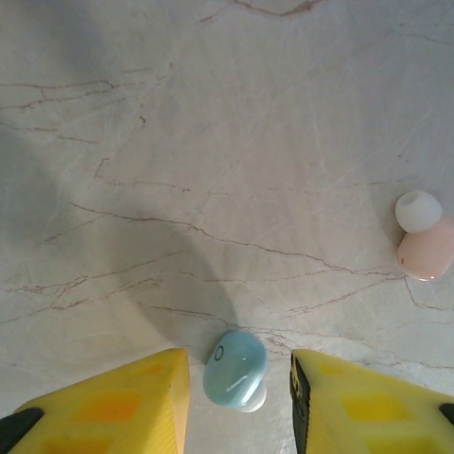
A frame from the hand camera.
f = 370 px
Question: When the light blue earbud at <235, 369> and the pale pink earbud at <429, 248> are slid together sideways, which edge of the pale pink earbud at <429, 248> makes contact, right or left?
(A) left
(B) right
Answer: (A) left

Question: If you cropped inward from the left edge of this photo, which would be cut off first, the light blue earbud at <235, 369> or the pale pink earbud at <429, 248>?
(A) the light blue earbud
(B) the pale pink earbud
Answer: (A) the light blue earbud

